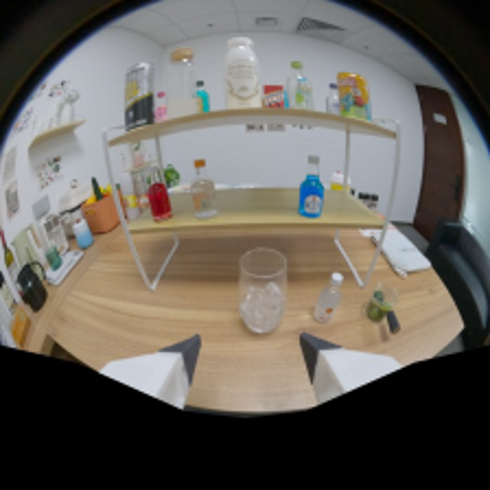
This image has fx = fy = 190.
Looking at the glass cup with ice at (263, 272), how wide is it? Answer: Close to 6.1 centimeters.
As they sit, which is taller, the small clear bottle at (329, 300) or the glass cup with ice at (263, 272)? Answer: It's the glass cup with ice.
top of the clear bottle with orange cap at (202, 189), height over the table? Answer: It reaches 25.3 centimeters.
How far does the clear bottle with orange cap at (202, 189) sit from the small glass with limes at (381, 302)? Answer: My estimate is 36.2 centimeters.
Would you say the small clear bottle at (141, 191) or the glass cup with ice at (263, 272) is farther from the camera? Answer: The small clear bottle, I'd say.
